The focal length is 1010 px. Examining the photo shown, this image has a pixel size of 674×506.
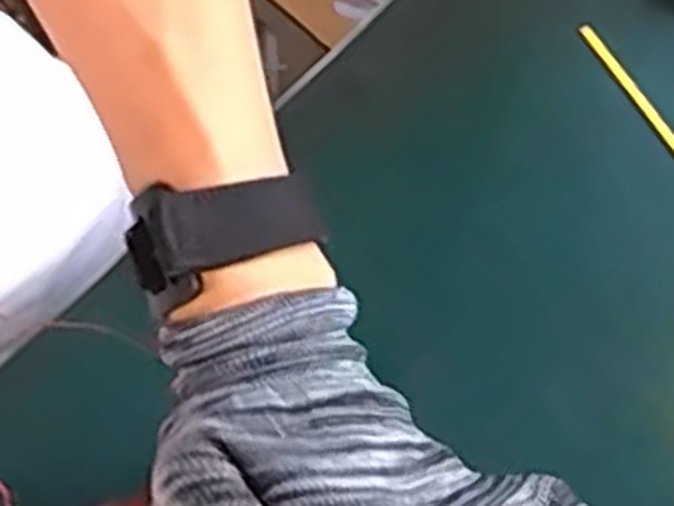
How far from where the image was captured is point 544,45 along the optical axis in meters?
0.48

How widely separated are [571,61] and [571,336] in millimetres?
134

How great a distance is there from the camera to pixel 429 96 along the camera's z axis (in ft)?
1.56

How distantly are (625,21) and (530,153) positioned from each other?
85 millimetres

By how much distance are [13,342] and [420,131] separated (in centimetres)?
22.8

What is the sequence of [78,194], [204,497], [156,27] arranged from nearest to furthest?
[204,497] < [156,27] < [78,194]

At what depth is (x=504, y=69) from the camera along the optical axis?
1.581 ft

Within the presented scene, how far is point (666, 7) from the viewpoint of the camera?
485mm

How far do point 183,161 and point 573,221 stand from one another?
8.87 inches

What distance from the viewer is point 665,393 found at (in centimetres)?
43.5

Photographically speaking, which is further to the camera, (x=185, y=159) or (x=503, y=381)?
(x=503, y=381)

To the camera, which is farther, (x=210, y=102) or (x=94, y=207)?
(x=94, y=207)

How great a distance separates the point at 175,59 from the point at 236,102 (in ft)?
0.07

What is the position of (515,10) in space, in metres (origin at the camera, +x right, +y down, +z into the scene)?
(0.088, -0.120, 0.491)

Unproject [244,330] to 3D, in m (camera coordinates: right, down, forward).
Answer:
(-0.026, 0.021, 0.290)

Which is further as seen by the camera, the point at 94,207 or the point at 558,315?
the point at 94,207

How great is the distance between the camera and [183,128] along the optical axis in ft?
0.97

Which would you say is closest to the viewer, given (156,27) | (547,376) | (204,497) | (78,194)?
(204,497)

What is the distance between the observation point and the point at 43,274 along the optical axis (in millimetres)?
502

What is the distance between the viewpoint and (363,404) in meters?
0.28

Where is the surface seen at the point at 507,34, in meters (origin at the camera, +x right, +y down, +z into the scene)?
(0.084, -0.107, 0.488)

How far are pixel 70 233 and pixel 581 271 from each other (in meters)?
0.25

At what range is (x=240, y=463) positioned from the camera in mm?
260
